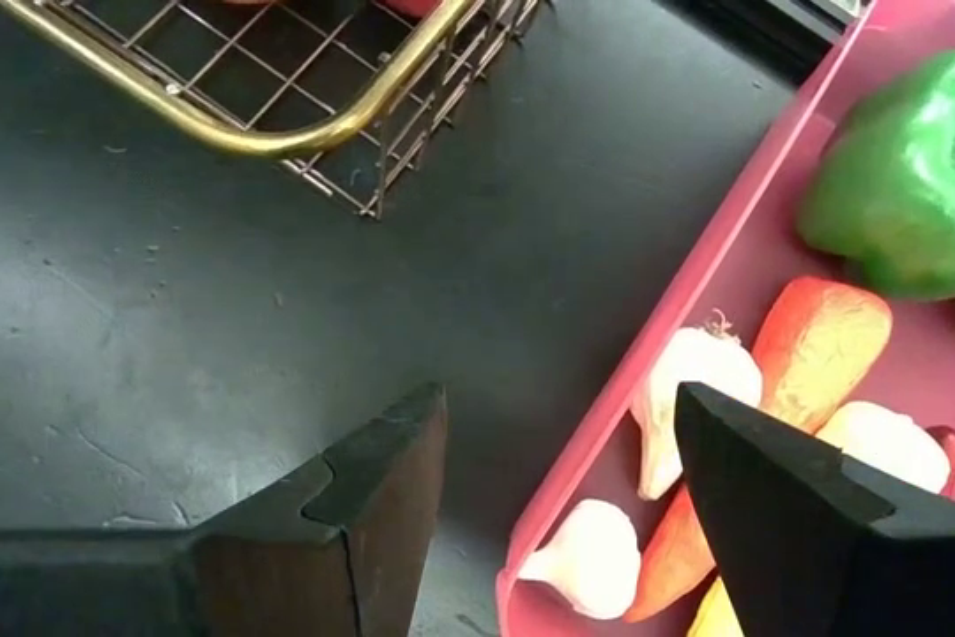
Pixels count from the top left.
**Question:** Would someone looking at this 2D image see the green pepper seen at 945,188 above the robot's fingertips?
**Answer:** Yes.

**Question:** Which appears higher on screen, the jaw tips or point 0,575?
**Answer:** The jaw tips are higher in the camera image.

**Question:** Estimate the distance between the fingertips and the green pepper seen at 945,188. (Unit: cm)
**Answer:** My estimate: 15.0 cm.

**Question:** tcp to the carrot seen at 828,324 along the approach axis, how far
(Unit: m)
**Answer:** About 0.092 m.

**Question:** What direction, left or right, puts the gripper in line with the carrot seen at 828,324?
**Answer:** For the carrot seen at 828,324, it's right.

